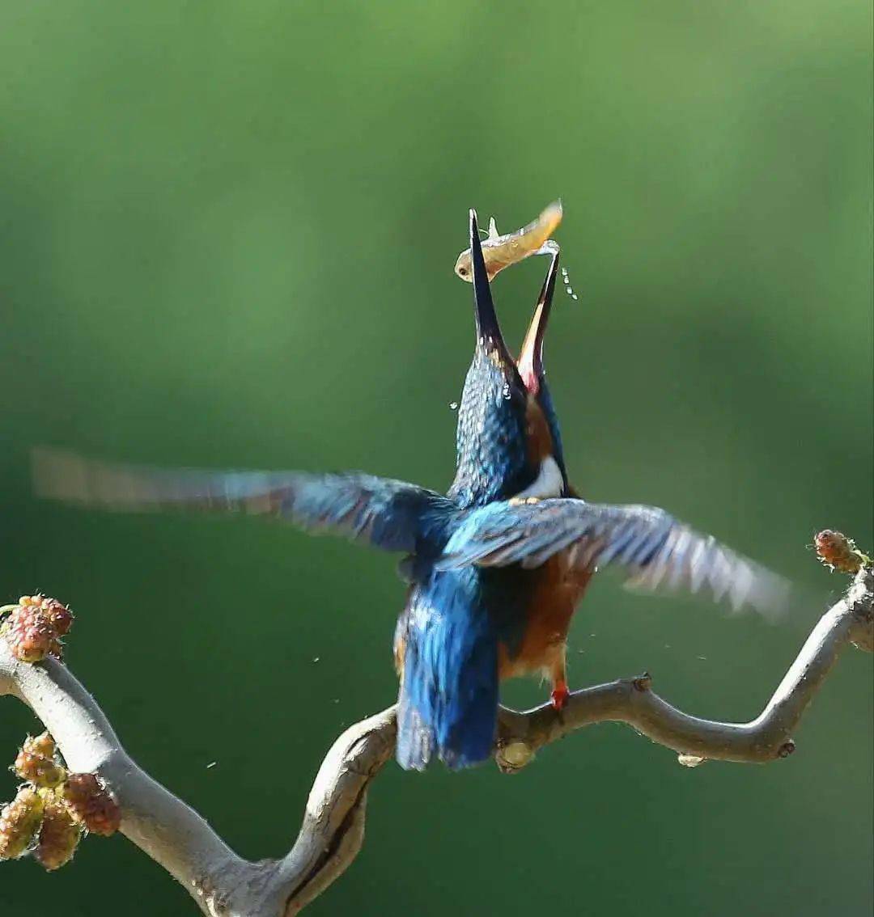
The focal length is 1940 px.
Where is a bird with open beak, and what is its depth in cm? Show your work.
Position in the image: (463, 541)
Opposite edges: (33, 470), (782, 590)
Size in the image = √((782 - 33)² + (590 - 470)²) = 759 px
Actual size ≈ 22.5 cm
Depth = focal length · actual size / size in the image = 1940 · 22.5 / 759 = 57.5 cm
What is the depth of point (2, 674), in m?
0.527
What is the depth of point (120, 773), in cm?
51.2
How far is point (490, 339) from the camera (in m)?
0.622
